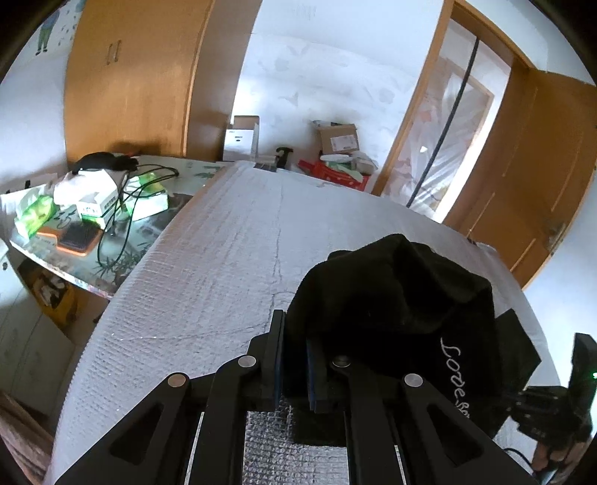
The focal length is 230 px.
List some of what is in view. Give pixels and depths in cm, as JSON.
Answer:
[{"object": "quilted silver mat", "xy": [209, 269], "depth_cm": 24.0}]

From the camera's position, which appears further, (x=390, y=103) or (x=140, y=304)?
(x=390, y=103)

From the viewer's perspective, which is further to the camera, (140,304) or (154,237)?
(154,237)

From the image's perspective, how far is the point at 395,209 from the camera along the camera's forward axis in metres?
0.51

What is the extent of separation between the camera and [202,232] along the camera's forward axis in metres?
0.28

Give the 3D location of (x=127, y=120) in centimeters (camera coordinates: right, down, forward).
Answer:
(-69.1, -55.3, 62.0)

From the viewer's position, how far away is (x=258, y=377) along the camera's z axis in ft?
0.25

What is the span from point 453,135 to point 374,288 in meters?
1.96

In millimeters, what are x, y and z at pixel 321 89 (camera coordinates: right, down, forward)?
(133, -929, 1035)

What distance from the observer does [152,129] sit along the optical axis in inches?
26.25

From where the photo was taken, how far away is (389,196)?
5.726 feet

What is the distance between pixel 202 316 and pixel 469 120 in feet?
6.95

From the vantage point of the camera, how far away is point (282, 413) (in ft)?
0.50

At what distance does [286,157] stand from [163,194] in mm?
944

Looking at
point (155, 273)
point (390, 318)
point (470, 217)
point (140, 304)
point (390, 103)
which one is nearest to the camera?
point (390, 318)

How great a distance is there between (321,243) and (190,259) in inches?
7.02

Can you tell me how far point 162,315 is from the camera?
0.18 metres

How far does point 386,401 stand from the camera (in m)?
0.06
